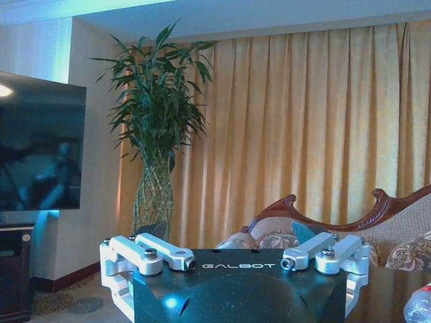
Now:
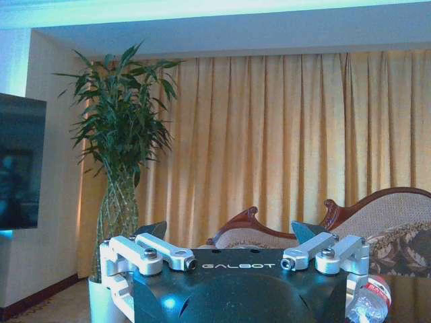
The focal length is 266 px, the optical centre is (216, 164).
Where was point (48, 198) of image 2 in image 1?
[90, 181]
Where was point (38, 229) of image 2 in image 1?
[80, 210]
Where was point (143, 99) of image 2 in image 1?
[177, 82]
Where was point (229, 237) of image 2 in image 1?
[265, 226]
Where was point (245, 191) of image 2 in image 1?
[283, 178]
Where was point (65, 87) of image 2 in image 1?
[103, 72]
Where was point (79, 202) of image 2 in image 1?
[119, 186]
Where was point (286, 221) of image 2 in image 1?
[328, 210]
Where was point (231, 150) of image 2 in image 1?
[269, 135]
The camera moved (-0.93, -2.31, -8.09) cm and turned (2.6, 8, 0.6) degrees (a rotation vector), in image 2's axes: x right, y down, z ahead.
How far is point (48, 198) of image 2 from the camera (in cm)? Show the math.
Same point in image 1: (90, 181)
Lens distortion: small
Without the rotation = (90, 181) rotated by (-2.6, -8, -0.6) degrees = (41, 197)
Shift in x = 41 - 48 = -7 px, too small to triangulate
Depth by eye ≈ 238.1 cm
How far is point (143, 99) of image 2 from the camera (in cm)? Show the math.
Same point in image 1: (177, 82)
Lens distortion: small
Without the rotation = (177, 82) rotated by (-2.6, -8, -0.6) degrees = (138, 93)
Shift in y = 93 - 99 = -6 px, too small to triangulate
Depth by eye ≈ 217.8 cm
